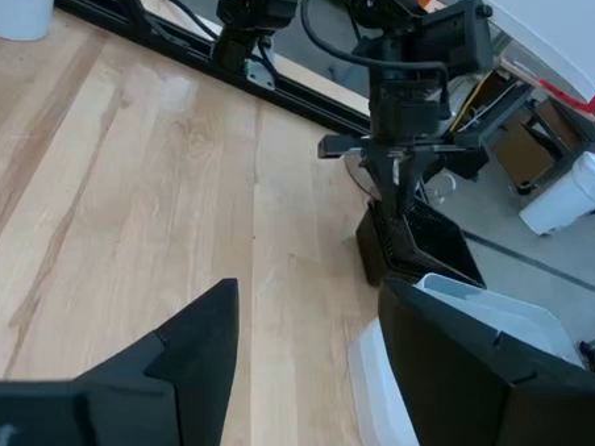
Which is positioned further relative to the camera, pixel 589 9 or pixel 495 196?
pixel 495 196

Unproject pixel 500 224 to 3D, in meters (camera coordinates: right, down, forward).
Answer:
(1.349, 0.009, 2.937)

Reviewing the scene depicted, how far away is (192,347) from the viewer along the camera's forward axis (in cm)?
6.6

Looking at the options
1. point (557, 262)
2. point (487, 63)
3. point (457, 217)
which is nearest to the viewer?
point (487, 63)

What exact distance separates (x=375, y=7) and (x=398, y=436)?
425mm

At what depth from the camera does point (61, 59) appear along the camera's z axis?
1.652 feet

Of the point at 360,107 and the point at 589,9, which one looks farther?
the point at 360,107

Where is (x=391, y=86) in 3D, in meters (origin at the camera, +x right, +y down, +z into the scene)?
(0.098, -0.144, 0.455)

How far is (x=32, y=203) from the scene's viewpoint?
1.201 ft

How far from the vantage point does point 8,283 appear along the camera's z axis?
0.314 m

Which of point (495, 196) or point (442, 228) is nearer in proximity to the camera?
point (442, 228)

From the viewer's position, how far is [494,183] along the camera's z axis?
11.076 feet

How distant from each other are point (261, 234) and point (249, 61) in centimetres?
33.8

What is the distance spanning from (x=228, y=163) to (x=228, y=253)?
144mm

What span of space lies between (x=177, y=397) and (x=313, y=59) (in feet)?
11.015

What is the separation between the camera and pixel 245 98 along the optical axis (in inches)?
26.30

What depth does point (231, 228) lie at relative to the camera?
0.476 metres

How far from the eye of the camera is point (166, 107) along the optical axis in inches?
21.71

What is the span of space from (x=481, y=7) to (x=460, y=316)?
44.5 centimetres

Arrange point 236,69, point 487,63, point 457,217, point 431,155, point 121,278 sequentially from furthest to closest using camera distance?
1. point 457,217
2. point 236,69
3. point 431,155
4. point 487,63
5. point 121,278

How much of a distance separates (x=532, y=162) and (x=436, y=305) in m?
3.903

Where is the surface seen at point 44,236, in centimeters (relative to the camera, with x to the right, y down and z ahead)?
(-22.0, 1.1, 35.3)

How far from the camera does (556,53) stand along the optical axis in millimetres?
452
